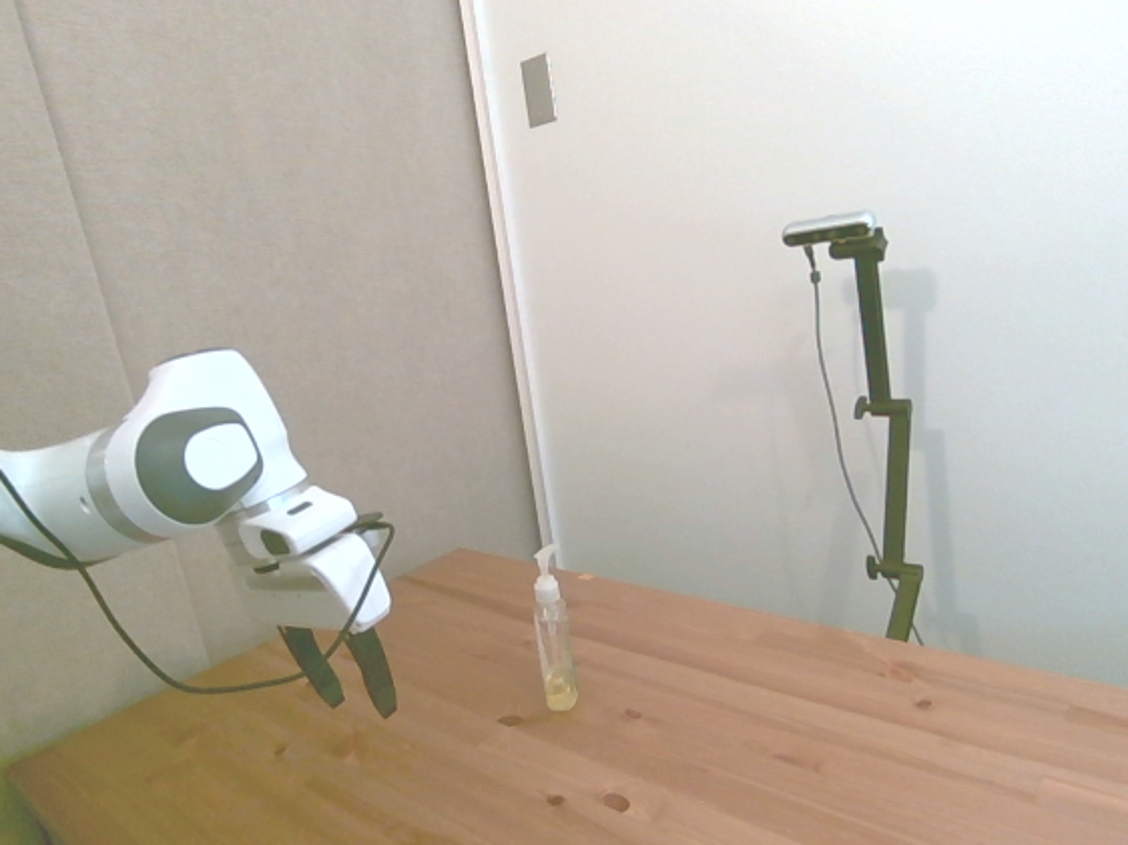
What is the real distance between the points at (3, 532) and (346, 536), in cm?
24.6
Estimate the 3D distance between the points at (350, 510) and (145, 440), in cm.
16.3
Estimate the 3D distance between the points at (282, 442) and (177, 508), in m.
0.122
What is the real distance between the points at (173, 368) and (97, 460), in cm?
9.9
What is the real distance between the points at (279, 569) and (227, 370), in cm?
17.2
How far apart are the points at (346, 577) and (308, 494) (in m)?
0.091
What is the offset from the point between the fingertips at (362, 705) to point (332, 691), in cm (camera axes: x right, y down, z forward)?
-3.5, -0.7, 2.2
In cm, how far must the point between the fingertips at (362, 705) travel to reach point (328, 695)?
4.3
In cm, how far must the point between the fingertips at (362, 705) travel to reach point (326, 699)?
4.3
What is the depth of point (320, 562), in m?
0.632
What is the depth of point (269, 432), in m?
0.662
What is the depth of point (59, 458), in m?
0.594
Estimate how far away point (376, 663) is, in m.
0.698
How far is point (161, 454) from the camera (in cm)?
56.1
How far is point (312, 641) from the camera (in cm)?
75.8
